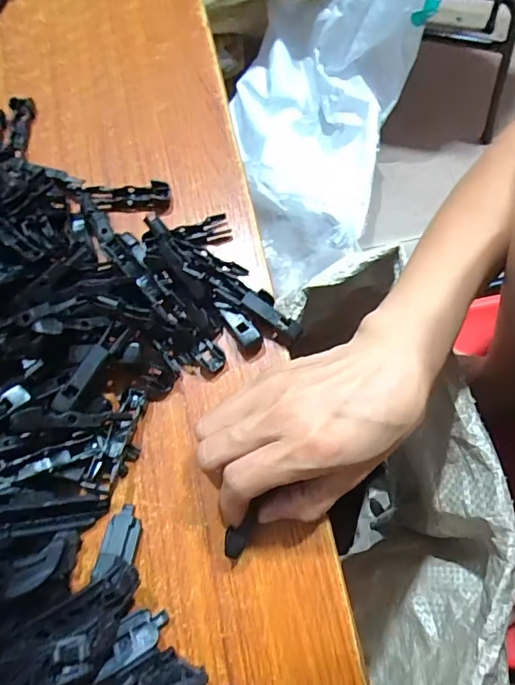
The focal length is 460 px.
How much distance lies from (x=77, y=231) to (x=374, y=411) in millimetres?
226

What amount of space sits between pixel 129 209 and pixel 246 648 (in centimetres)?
26.6

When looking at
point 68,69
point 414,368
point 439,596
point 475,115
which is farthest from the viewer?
point 475,115

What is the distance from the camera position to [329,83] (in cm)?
94.8

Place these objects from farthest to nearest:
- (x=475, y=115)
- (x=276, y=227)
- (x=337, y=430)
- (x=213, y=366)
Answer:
(x=475, y=115), (x=276, y=227), (x=213, y=366), (x=337, y=430)

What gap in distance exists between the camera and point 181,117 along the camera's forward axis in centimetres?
33.6

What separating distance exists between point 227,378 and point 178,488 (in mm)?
66

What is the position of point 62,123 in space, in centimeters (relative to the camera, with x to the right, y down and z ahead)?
(-13.6, -15.4, 34.4)

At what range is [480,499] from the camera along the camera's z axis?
264mm

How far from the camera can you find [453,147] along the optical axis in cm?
109.6

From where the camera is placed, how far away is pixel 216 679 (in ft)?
0.706

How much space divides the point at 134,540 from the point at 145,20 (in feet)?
1.226

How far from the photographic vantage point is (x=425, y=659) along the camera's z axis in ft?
0.988

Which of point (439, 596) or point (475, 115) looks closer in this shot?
point (439, 596)

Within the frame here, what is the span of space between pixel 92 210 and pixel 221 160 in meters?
0.093

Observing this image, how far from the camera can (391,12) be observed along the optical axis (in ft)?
2.745

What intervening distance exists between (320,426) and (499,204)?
0.186m

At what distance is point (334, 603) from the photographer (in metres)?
0.222

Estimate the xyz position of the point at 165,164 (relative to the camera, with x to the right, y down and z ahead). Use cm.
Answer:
(-6.2, -12.0, 32.5)

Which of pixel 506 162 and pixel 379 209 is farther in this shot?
pixel 379 209

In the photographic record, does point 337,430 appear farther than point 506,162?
No

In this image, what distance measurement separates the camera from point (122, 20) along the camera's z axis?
14.77 inches

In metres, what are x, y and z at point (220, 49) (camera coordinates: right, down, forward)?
(-0.083, -0.681, 1.122)
